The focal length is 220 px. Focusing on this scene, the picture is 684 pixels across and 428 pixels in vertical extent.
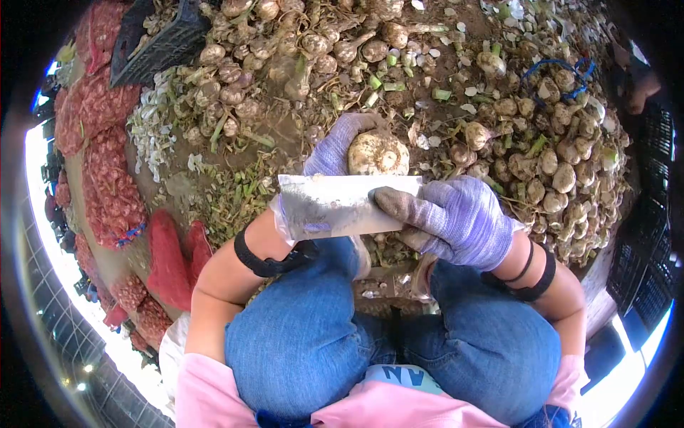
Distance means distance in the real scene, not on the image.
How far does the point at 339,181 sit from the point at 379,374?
190mm

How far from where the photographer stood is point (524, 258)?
176mm

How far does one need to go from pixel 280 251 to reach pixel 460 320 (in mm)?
227

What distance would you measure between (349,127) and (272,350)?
0.640 ft

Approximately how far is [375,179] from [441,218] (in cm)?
6.4

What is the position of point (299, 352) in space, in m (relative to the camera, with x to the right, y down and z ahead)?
(-0.040, 0.108, 0.139)

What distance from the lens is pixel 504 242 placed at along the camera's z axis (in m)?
0.18

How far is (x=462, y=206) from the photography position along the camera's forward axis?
6.74 inches

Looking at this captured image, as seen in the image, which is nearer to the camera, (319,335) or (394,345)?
(319,335)

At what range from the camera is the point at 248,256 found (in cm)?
22.0

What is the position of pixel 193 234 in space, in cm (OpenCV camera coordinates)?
(-57.8, 8.2, 63.9)

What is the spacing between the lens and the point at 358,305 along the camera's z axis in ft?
1.56

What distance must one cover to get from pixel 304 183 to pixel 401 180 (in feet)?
0.28

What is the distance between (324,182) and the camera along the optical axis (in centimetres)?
16.4

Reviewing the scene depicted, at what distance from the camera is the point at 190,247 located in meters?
0.64

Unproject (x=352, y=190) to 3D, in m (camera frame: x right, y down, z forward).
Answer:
(0.000, -0.017, 0.172)

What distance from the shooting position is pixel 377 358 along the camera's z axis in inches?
12.11

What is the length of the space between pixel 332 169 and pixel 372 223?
0.06 metres

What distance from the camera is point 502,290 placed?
213 millimetres
